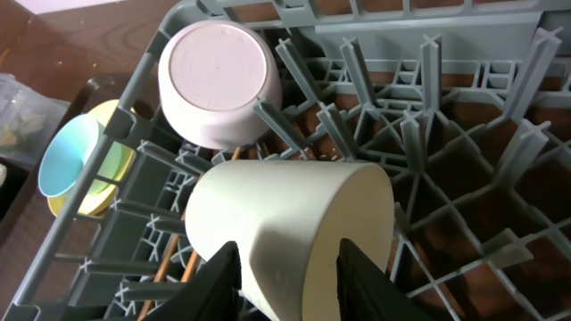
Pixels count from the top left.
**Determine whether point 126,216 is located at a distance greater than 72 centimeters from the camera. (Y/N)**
N

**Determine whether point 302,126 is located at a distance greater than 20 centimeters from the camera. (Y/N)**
Y

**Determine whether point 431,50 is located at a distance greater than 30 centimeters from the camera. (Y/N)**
N

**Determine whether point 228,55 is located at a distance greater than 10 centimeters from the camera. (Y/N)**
Y

